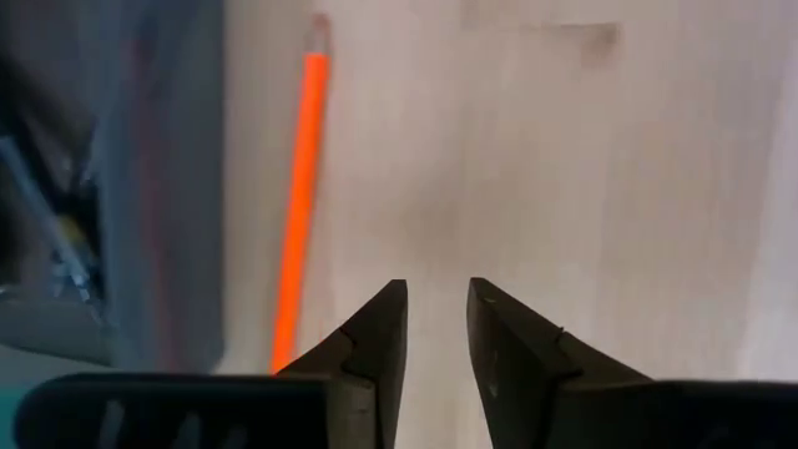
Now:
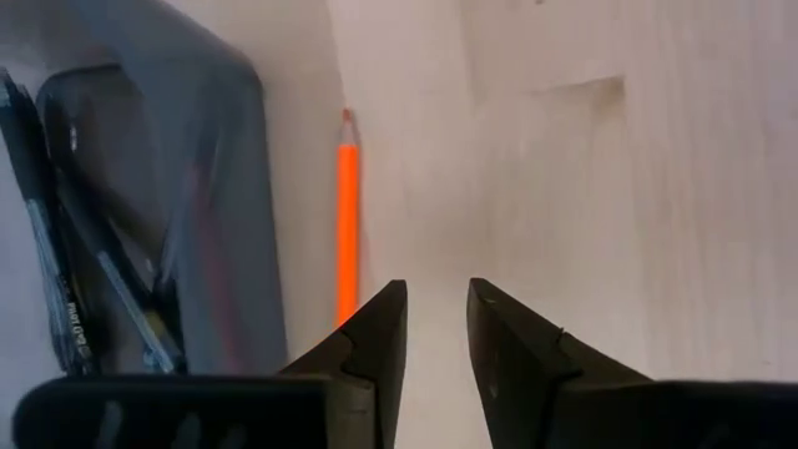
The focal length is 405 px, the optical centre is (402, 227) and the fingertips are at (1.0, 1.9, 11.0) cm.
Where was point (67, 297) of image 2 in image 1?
out of view
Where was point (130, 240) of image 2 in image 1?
[43, 130]
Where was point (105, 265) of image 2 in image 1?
[9, 155]
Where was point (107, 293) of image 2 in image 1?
[11, 190]
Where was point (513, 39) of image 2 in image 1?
out of view
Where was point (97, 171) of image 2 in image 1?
[4, 40]
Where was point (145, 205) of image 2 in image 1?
[65, 87]
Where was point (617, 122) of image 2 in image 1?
[605, 79]
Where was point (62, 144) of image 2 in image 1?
out of view
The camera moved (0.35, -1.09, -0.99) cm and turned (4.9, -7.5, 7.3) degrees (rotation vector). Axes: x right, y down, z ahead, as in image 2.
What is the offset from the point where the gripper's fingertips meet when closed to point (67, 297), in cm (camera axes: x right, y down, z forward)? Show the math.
In image 1: out of view, so can't triangulate
Depth by eye ≈ 18.8 cm
Right of the camera ≈ -15.8 cm
Down from the camera ≈ 3.3 cm
Offset = (right, down, depth) - fingertips = (-15.8, 3.3, 18.8) - (1.0, 1.9, 11.0) = (-16.8, 1.4, 7.8) cm
Is that point where the fingertips would close? no
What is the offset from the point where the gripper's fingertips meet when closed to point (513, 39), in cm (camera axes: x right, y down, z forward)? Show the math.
In image 1: out of view, so can't triangulate
Depth by eye ≈ 13.1 cm
Right of the camera = (x - centre x) × depth / focal length = (513 - 402) × 13.1 / 405 = 3.6 cm
Down from the camera = (y - centre y) × depth / focal length = (39 - 227) × 13.1 / 405 = -6.1 cm
Offset = (right, down, depth) - fingertips = (3.6, -6.1, 13.1) - (1.0, 1.9, 11.0) = (2.6, -8.0, 2.1) cm
Is that point where the fingertips would close? no
